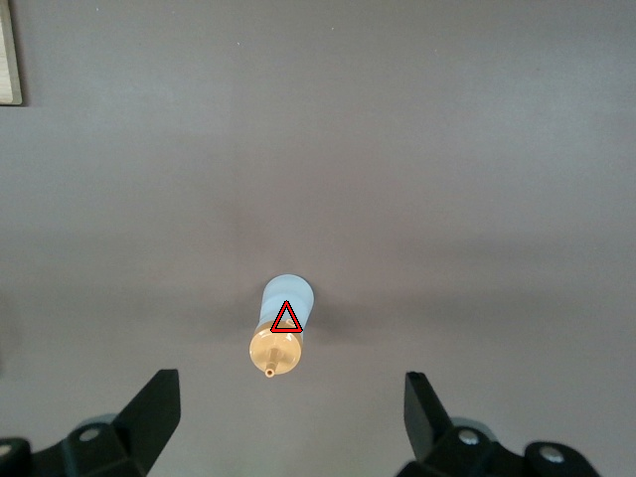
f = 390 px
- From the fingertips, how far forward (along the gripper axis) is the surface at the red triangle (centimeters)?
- About 25 centimeters, forward only.
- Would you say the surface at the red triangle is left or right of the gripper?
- Left, no doubt.
